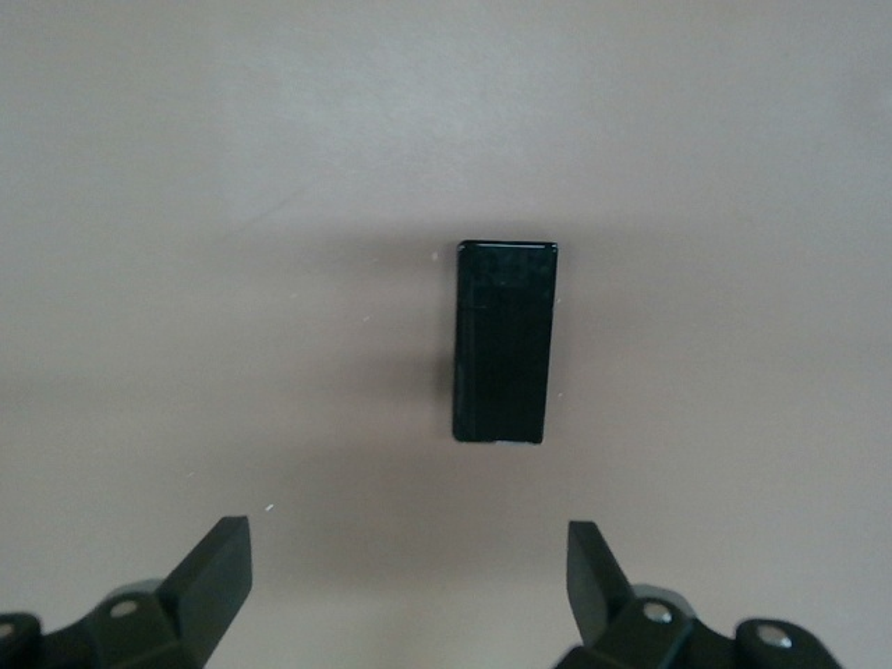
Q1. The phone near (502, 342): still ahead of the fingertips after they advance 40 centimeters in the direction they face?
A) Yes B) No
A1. B

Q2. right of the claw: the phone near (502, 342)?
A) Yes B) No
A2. A

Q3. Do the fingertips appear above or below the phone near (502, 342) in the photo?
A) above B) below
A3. B

